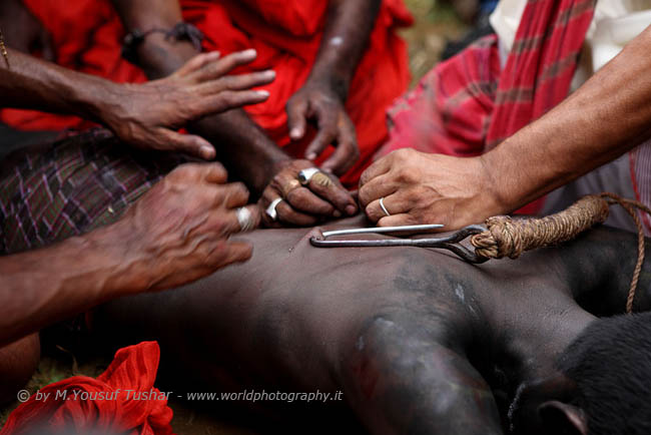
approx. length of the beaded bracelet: 3.3 inches
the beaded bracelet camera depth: 39.9 inches
